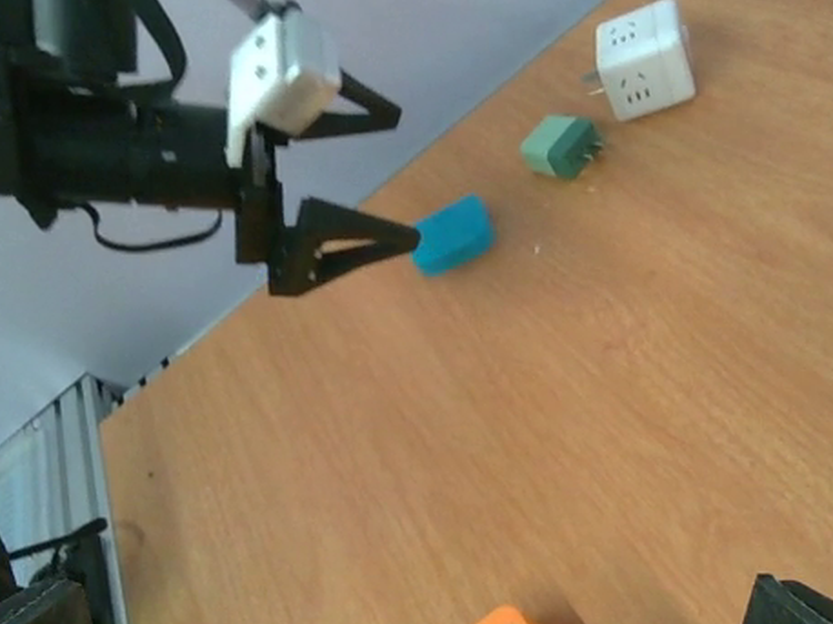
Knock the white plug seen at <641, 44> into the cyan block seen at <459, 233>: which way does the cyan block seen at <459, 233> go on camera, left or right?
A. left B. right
A
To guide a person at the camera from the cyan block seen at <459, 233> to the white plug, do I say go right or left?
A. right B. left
A
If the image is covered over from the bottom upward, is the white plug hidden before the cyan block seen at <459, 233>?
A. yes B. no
B
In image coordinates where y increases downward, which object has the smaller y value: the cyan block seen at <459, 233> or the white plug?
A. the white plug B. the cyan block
A
